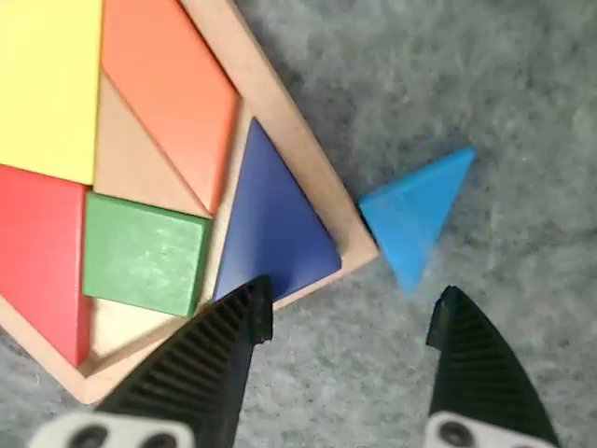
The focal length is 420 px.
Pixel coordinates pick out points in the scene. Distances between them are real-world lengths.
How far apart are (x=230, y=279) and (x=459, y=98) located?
0.286 ft

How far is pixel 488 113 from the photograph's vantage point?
119 mm

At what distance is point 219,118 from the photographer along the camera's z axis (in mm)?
120

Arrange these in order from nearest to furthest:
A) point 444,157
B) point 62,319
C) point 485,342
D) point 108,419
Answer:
point 108,419, point 485,342, point 444,157, point 62,319

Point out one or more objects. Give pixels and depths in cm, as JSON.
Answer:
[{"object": "wooden tray", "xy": [284, 122], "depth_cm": 12.0}, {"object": "light blue triangle", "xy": [415, 219], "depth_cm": 12.5}]

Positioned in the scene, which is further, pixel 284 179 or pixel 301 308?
pixel 301 308

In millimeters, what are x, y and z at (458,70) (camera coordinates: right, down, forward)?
(44, -40, 115)

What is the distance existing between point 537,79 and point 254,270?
0.319 ft

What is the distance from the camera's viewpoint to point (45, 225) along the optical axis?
5.33 inches

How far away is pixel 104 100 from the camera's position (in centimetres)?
11.9

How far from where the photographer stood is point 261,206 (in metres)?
0.127

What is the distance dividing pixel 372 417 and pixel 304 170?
103mm

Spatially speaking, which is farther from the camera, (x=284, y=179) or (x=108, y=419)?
(x=284, y=179)

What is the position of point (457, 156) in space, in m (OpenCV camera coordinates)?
(0.046, -0.018, 0.119)

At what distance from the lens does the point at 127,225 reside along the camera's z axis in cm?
13.4

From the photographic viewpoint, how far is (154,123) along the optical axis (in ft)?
0.398

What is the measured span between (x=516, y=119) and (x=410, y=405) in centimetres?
10.9

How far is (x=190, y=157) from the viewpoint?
4.91 inches
